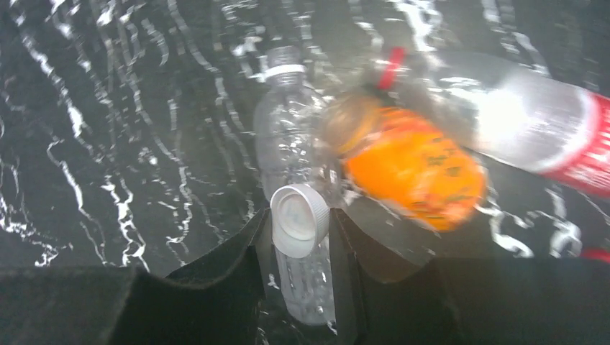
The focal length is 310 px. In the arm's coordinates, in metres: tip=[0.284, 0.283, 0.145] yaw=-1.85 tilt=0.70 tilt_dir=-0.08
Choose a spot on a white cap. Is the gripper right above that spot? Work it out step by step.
White cap: at (299, 208)
Spot straight below the gripper: (301, 215)
Gap right in the picture ≈ 0.000 m
Gap up in the picture ≈ 0.004 m
Picture right, in the arm's axes = (cos(yaw), sin(yaw)) = (cos(-1.85), sin(-1.85)) = (-0.276, -0.961)
Picture up, in the arm's axes = (-sin(yaw), cos(yaw)) = (0.961, -0.276)
Move = gap right · picture right + gap up · picture up = 0.000 · (-0.276, -0.961) + 0.004 · (0.961, -0.276) = (0.004, -0.001) m
New position = tip + move = (0.284, 0.283) + (0.004, -0.001) = (0.288, 0.282) m
Length of the move = √(0.004² + (-0.001)²) = 0.004 m
Lined up (within 0.02 m)? 0.004 < 0.02, so yes
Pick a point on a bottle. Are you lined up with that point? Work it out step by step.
Bottle: at (524, 118)
Spot straight below the gripper: (301, 215)
Gap right in the picture ≈ 0.132 m
Gap up in the picture ≈ 0.045 m
Picture right, in the arm's axes = (cos(yaw), sin(yaw)) = (cos(-1.85), sin(-1.85)) = (-0.276, -0.961)
Picture up, in the arm's axes = (-sin(yaw), cos(yaw)) = (0.961, -0.276)
Move = gap right · picture right + gap up · picture up = 0.132 · (-0.276, -0.961) + 0.045 · (0.961, -0.276) = (0.007, -0.139) m
New position = tip + move = (0.284, 0.283) + (0.007, -0.139) = (0.291, 0.144) m
Length of the move = √(0.007² + (-0.139)²) = 0.139 m
Lined up (within 0.02 m)? 0.139 ≥ 0.02, so no
